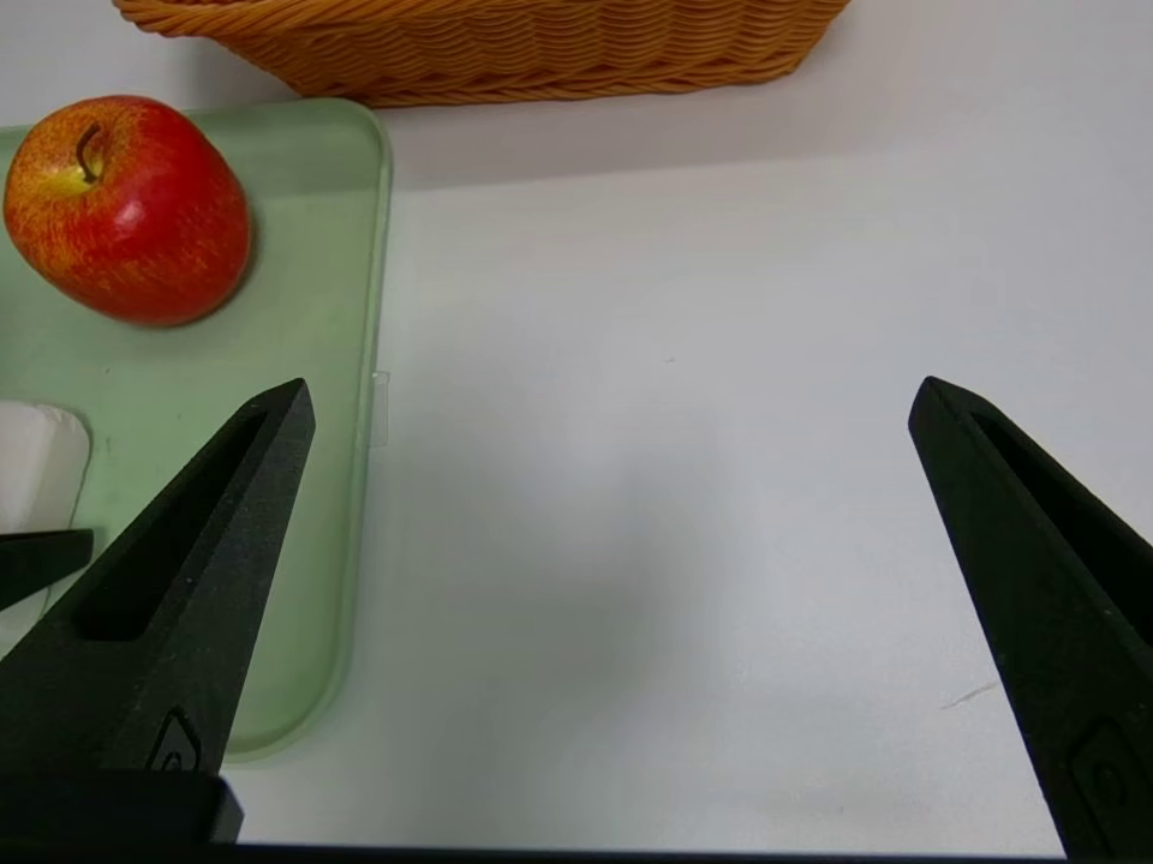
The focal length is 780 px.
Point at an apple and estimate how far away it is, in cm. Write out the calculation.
Pixel: (127, 220)
Endpoints: (84, 304), (179, 113)
Size in the image = sqrt((179 - 84)^2 + (304 - 113)^2) = 213 px
Real size ≈ 7.5 cm
Depth = focal length * real size / size in the image = 780 * 7.5 / 213 = 27.5 cm
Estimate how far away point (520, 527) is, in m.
0.272
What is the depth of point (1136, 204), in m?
0.288
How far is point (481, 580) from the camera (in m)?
0.267
